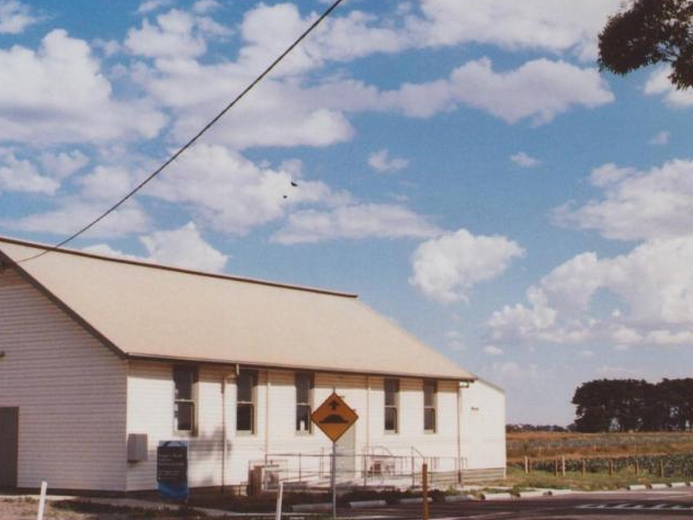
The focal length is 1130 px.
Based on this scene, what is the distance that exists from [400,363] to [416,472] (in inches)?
152

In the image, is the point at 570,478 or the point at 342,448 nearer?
the point at 342,448

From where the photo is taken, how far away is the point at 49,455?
103 feet

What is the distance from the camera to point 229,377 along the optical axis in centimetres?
3307

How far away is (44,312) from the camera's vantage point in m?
32.2

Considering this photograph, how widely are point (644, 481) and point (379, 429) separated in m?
11.9

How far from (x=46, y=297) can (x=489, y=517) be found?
45.8ft

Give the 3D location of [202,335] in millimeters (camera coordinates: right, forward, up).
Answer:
(-4265, 33499, -2222)

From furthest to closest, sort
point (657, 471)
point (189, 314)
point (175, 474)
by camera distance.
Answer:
point (657, 471)
point (189, 314)
point (175, 474)

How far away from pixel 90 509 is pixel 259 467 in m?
6.63

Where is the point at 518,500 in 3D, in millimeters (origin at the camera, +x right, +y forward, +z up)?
(5081, 33387, -7124)

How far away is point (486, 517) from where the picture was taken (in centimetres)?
2659

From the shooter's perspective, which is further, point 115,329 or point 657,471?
point 657,471

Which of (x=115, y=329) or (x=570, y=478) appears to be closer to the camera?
(x=115, y=329)

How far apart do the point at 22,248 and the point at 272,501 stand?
35.4ft

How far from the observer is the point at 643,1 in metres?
26.0

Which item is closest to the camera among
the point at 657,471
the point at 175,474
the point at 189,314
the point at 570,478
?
the point at 175,474

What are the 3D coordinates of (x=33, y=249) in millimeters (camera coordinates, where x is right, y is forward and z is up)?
(-9497, 34410, 318)

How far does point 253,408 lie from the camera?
34.0m

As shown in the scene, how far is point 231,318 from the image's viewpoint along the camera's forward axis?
36606 mm

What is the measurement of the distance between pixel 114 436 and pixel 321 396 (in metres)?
8.34

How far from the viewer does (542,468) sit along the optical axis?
57.3 metres

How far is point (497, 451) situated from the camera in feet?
147
